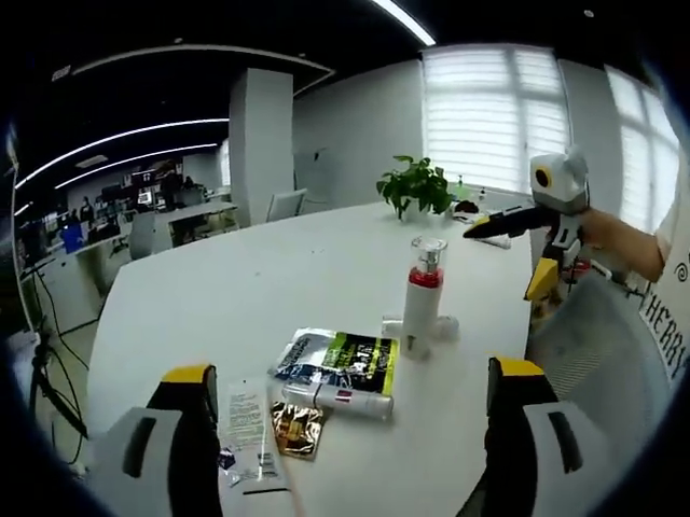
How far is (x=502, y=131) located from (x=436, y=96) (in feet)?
2.895

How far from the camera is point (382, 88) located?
2.385 meters

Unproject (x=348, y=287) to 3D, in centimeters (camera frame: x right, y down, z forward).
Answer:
(-0.3, 6.4, 49.5)

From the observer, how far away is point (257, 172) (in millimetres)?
2560

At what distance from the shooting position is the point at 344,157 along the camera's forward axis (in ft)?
10.058

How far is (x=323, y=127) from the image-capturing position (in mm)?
3132

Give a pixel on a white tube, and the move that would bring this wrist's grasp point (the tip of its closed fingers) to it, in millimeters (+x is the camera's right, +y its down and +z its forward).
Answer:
(350, 402), offset (4, 98, 76)

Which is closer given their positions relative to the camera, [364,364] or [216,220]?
[364,364]

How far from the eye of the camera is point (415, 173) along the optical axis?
0.999 m

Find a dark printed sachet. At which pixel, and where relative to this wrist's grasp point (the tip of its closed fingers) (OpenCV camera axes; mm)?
(339, 362), offset (-12, 91, 162)

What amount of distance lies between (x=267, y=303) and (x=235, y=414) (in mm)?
271

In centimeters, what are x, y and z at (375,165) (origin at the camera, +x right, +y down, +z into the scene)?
(33.7, -121.4, 280.6)

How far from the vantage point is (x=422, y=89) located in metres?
2.088

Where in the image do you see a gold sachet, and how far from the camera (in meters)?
(293, 429), 0.186 meters

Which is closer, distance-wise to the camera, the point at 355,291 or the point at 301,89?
the point at 355,291

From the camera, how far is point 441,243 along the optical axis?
24.6cm

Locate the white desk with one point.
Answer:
(216,291)

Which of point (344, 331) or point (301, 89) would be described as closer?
point (344, 331)

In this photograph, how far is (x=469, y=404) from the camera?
0.669 feet

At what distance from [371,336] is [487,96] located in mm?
2715

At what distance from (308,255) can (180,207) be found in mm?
3223
